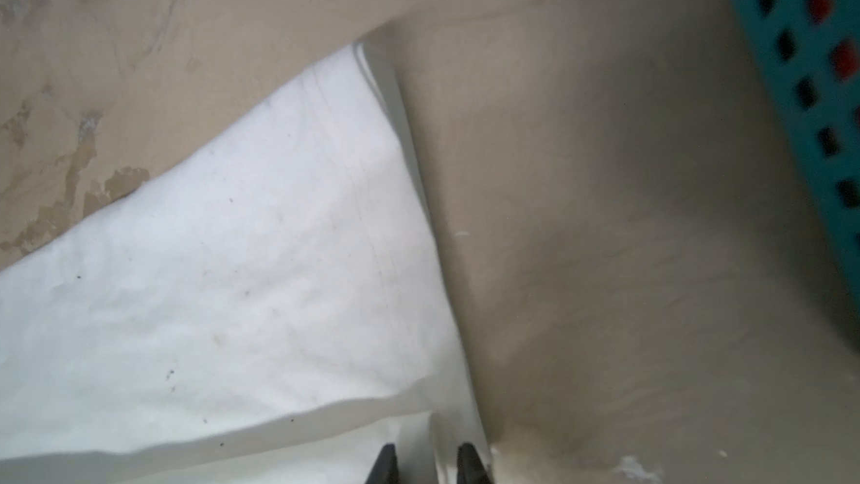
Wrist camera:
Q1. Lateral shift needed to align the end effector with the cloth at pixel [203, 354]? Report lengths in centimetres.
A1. Something like 9.8 cm to the left.

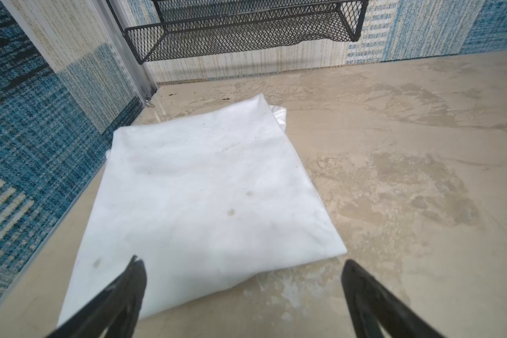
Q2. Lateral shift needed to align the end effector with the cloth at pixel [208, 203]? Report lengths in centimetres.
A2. Something like 3.4 cm to the left.

